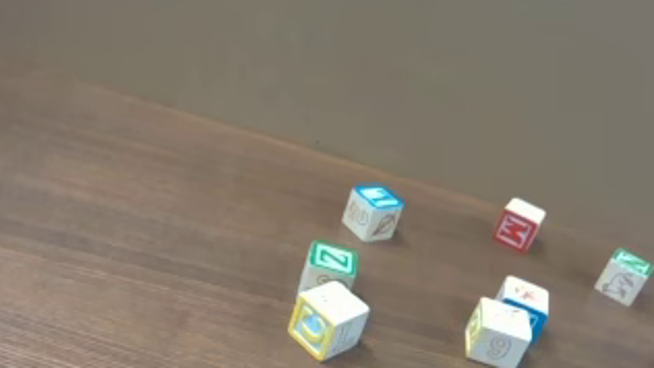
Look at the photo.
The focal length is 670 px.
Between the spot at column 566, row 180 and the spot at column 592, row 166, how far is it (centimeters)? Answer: 2.6
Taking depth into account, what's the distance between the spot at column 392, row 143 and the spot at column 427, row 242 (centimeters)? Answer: 12.9
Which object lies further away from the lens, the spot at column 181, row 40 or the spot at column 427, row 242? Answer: spot at column 181, row 40
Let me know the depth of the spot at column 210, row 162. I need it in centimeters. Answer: 55.4
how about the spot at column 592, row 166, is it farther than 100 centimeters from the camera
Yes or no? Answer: no
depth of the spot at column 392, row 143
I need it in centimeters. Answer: 62.6
